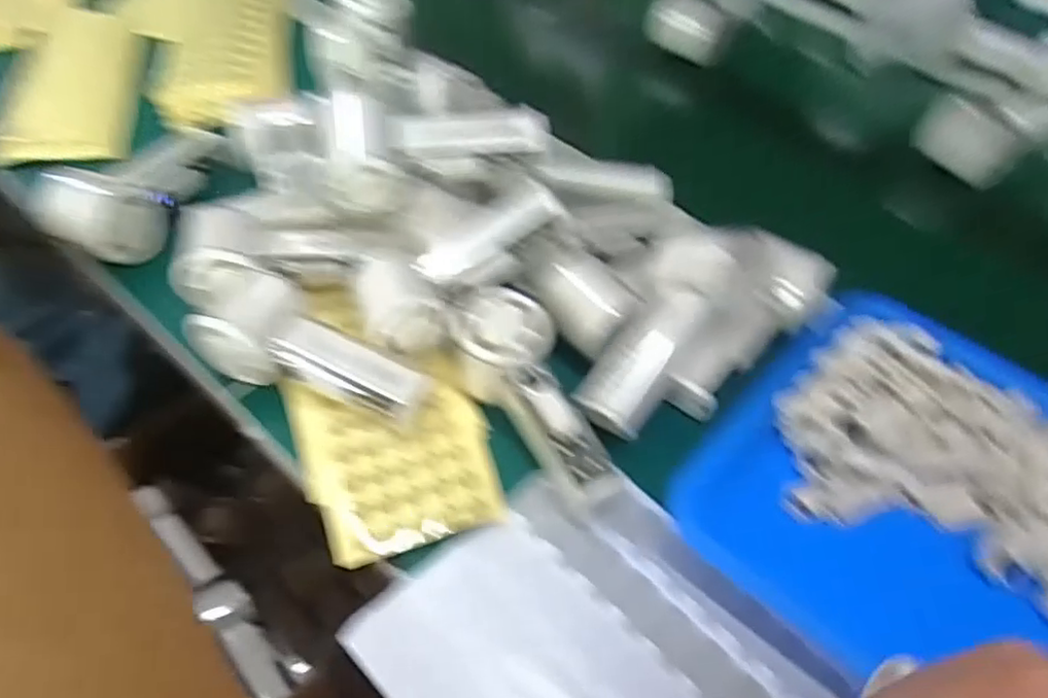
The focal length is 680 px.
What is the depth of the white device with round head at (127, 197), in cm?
53.9
